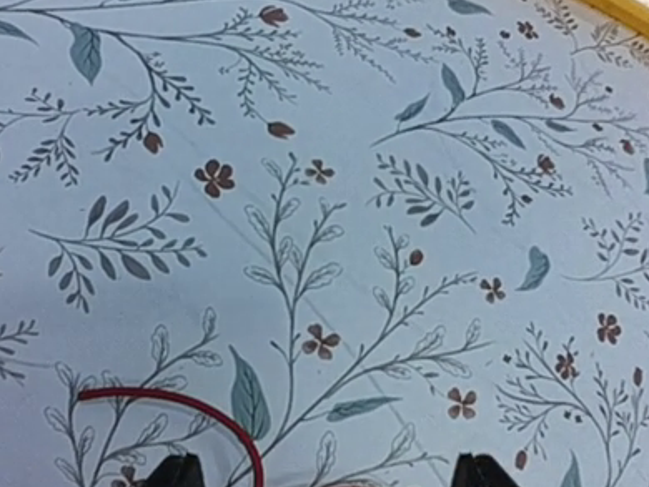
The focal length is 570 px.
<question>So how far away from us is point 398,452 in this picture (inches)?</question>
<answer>8.0</answer>
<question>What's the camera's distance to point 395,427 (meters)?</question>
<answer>0.206</answer>
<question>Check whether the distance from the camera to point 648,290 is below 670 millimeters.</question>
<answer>yes</answer>
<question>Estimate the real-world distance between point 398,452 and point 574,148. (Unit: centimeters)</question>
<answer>20.0</answer>
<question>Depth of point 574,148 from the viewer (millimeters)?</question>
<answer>299</answer>
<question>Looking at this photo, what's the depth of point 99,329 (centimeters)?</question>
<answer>19.1</answer>
